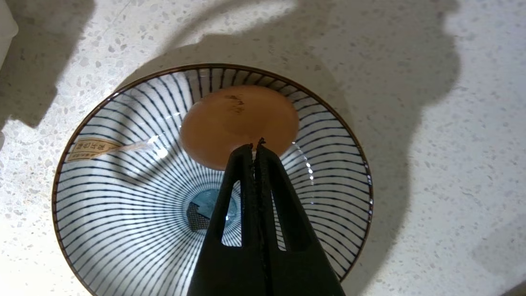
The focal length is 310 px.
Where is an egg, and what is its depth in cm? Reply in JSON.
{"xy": [239, 124], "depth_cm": 13.4}
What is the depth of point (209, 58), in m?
0.172
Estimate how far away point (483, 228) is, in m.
0.225
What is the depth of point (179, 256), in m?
0.215
